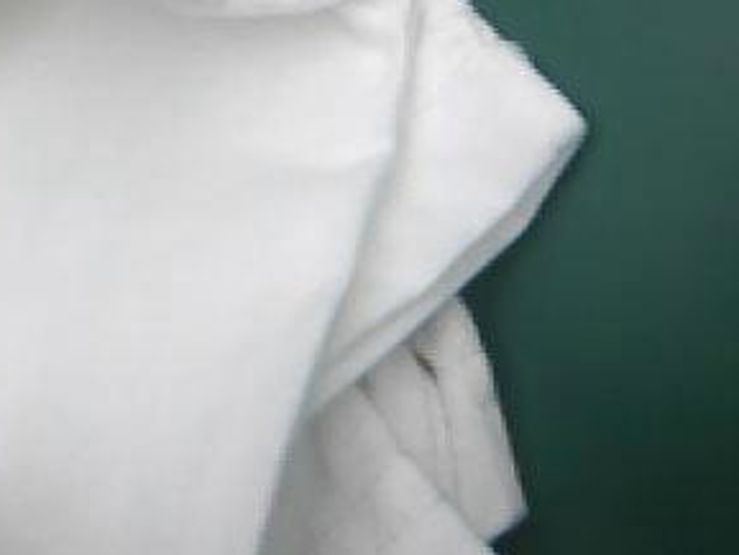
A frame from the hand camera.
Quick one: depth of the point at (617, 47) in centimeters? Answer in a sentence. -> The point at (617, 47) is at a depth of 15.6 centimetres.
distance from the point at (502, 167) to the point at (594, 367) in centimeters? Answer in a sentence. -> The estimated distance from the point at (594, 367) to the point at (502, 167) is 2.8 centimetres.
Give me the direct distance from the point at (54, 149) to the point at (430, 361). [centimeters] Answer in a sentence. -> The point at (54, 149) and the point at (430, 361) sit about 5.4 centimetres from each other.
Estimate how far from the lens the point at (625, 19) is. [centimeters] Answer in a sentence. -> The picture puts the point at (625, 19) at a depth of 15.6 centimetres.
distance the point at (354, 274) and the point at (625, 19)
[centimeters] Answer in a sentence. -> The vector from the point at (354, 274) to the point at (625, 19) has a length of 4.7 centimetres.
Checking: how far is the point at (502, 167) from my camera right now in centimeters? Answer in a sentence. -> The point at (502, 167) sits 15.1 centimetres from the camera.
